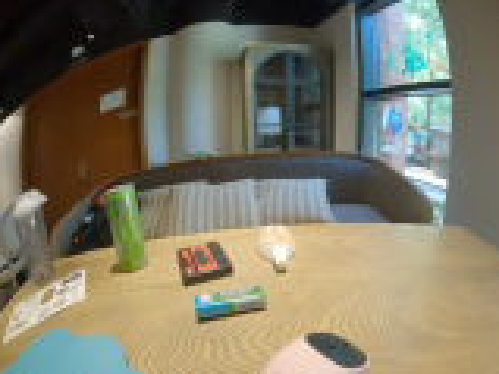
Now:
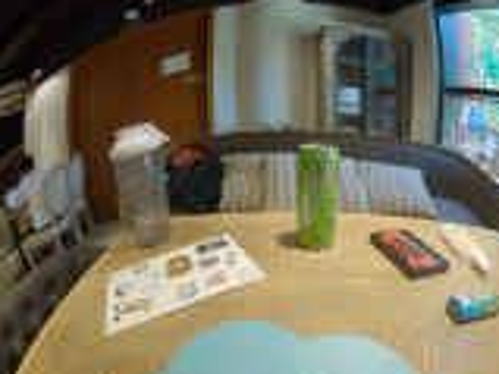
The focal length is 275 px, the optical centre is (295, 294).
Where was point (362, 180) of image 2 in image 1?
[260, 199]
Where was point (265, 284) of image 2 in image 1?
[82, 303]
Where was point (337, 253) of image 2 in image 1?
[143, 272]
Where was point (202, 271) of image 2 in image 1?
[56, 298]
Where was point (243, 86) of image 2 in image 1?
[172, 118]
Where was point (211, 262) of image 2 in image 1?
[64, 291]
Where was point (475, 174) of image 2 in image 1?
[385, 174]
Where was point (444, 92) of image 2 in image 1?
[364, 97]
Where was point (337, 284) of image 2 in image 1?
[123, 298]
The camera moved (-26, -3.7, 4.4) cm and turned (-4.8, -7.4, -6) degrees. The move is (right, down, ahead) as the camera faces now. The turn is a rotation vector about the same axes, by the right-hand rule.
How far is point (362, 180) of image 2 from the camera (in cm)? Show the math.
In image 1: (260, 199)
Lens distortion: too large to triangulate
Depth by eye ≈ 113.7 cm
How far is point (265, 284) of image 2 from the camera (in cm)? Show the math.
In image 1: (82, 303)
Lens distortion: too large to triangulate
Depth by eye ≈ 34.0 cm
